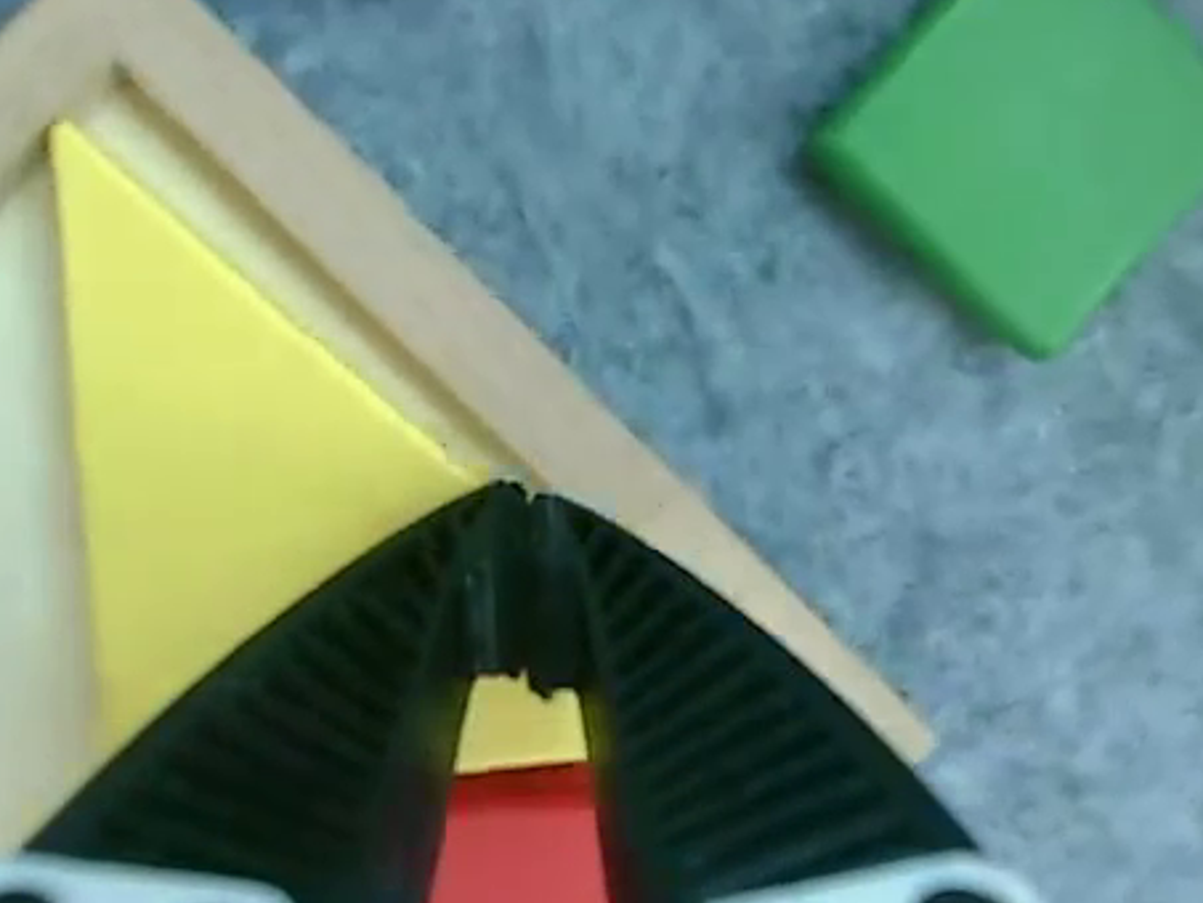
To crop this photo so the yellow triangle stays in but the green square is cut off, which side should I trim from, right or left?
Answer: right
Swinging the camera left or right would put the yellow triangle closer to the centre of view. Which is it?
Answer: left
